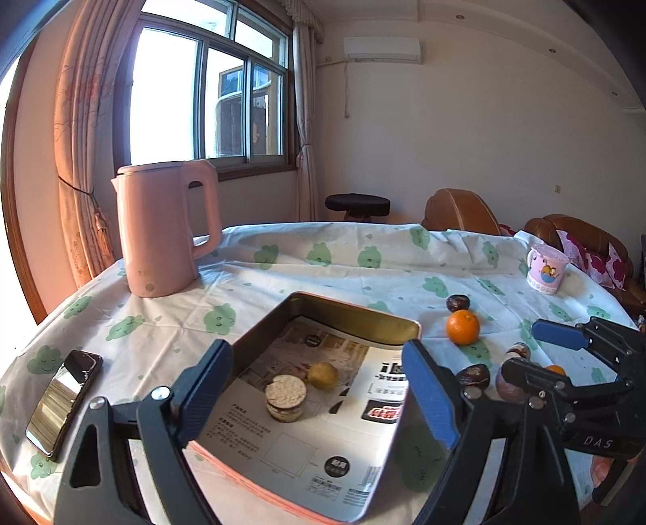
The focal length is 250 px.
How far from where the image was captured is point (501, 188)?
190.4 centimetres

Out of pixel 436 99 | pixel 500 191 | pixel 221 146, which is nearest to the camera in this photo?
pixel 221 146

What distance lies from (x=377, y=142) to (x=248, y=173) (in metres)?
1.400

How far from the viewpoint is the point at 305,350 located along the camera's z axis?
0.260m

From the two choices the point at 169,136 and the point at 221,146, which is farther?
the point at 221,146

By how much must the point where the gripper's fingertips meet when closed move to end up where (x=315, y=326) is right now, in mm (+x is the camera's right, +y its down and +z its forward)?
(-1, 25, 160)

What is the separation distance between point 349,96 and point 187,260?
2569 mm

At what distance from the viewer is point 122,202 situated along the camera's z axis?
0.922 feet

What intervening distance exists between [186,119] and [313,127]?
4.789ft

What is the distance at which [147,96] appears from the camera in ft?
2.526

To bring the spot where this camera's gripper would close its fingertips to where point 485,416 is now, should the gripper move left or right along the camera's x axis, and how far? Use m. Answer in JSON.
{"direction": "right", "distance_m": 0.055}

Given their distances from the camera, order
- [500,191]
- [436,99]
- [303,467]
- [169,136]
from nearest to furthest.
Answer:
[303,467] < [169,136] < [436,99] < [500,191]

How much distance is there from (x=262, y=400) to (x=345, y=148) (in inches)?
102.52

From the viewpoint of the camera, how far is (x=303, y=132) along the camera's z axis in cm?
207.0

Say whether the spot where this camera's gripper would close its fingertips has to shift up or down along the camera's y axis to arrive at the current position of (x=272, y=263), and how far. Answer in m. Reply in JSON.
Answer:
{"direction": "up", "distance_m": 0.058}

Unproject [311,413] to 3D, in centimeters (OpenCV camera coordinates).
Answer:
(-0.4, 11.8, 18.9)

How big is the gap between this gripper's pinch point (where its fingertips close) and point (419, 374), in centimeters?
5.9

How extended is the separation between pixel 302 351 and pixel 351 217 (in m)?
2.009

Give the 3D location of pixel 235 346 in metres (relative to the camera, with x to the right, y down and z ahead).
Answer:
(-0.071, 0.062, 0.205)

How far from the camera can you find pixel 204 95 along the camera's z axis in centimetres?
109.1

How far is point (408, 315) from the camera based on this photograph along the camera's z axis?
0.305 metres

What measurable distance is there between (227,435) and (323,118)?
2777 millimetres

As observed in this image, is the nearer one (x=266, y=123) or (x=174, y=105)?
(x=174, y=105)

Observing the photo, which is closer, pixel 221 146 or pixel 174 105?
pixel 174 105

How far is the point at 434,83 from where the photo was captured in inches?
66.86

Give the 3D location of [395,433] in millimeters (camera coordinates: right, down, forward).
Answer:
(62, 122, 156)

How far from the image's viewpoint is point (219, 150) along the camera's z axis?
1.443 metres
